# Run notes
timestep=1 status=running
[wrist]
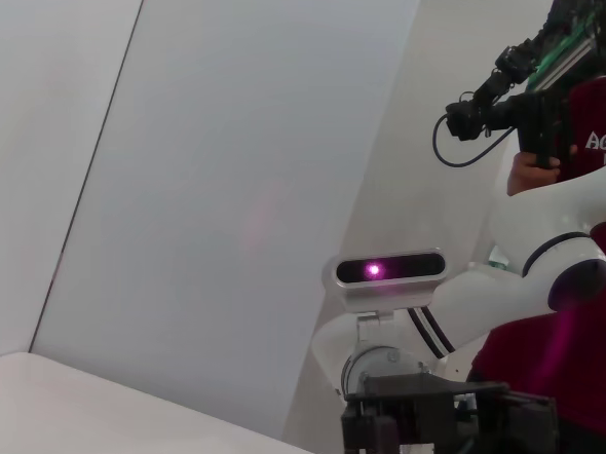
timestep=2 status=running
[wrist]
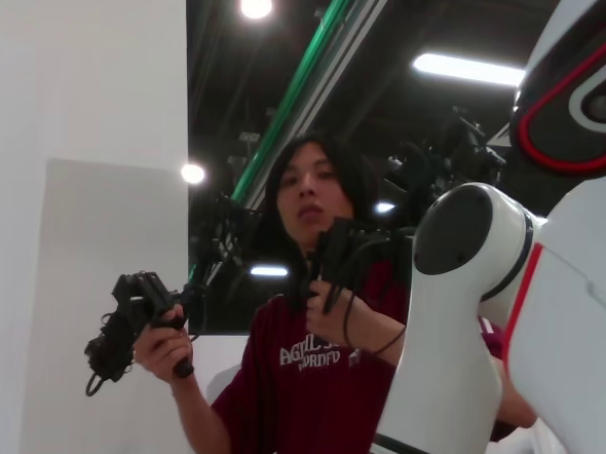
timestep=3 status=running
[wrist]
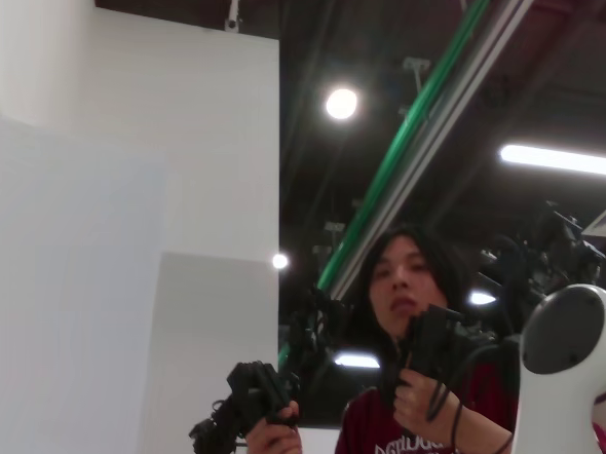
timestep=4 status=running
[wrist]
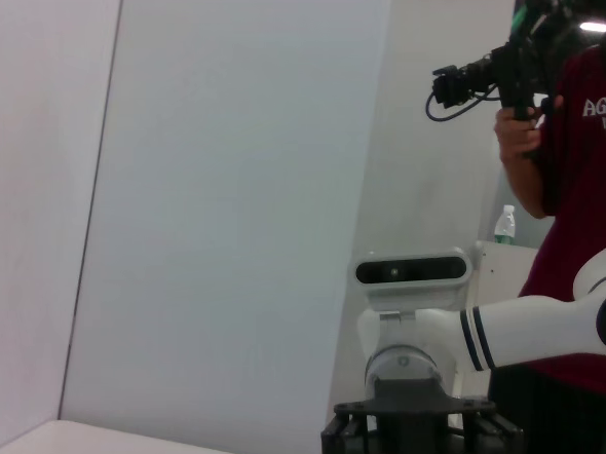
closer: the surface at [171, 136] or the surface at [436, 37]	The surface at [171, 136]
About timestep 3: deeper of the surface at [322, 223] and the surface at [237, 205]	The surface at [322, 223]
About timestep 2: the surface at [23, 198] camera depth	76 cm
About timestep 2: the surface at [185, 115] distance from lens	198 cm
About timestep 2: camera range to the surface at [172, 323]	99 cm
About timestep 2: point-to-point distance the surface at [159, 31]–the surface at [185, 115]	31 cm
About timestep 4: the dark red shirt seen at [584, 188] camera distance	107 cm
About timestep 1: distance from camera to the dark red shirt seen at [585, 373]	103 cm
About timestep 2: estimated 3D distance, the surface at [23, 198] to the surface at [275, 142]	382 cm
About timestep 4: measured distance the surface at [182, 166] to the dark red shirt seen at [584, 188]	67 cm
